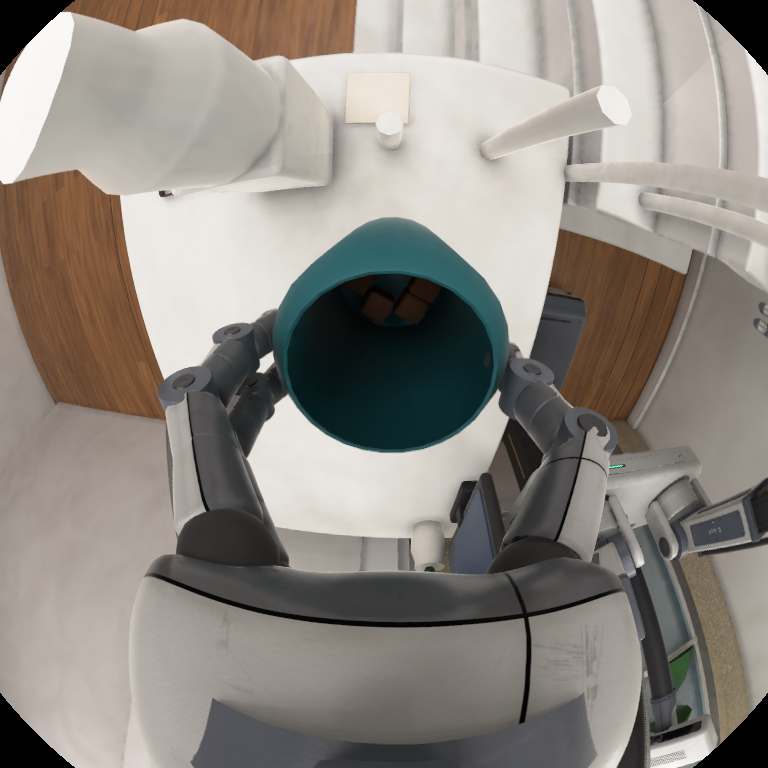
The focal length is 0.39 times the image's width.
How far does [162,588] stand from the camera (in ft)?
0.077

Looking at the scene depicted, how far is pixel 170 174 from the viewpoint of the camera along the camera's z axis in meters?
0.108

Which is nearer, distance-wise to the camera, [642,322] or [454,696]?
[454,696]

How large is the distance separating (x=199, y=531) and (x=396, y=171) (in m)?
0.450

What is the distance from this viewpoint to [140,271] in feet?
1.374

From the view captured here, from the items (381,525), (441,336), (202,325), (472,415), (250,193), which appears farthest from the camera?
(381,525)

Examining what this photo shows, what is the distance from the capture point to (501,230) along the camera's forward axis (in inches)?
15.21

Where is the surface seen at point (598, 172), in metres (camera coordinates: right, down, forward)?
(0.276, -0.272, 0.241)

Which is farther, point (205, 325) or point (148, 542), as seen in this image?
point (148, 542)

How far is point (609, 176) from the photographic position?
0.225 metres

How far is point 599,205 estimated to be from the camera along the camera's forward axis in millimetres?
315

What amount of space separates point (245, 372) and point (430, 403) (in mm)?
90

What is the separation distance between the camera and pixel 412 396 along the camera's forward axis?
0.159m

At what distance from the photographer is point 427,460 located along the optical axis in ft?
2.221

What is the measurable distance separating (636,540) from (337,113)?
844 mm

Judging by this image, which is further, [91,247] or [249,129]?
[91,247]

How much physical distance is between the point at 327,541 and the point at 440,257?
1207mm

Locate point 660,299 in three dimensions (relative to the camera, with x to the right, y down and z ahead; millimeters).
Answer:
(1576, -482, 1122)

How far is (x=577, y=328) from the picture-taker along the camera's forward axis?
3.325 ft

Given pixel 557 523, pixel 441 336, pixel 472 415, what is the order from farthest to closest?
pixel 441 336 > pixel 472 415 > pixel 557 523

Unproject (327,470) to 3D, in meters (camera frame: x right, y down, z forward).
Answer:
(-0.141, 0.216, 0.711)

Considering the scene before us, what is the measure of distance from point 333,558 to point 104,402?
233.2 centimetres

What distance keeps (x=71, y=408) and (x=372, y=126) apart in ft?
11.129
